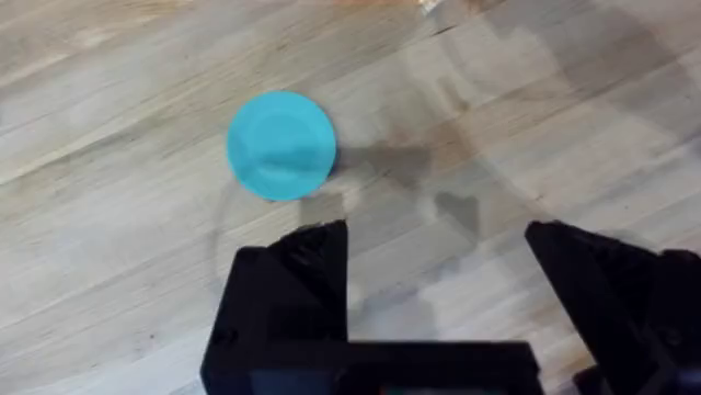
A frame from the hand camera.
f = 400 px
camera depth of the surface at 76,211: 42.1 cm.
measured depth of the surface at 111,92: 42.1 cm.
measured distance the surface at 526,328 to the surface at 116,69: 52.2 cm.
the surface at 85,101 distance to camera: 42.0 cm.
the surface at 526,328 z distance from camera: 44.1 cm.
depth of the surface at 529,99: 43.7 cm.
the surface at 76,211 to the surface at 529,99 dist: 50.1 cm.
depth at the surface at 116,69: 42.1 cm.
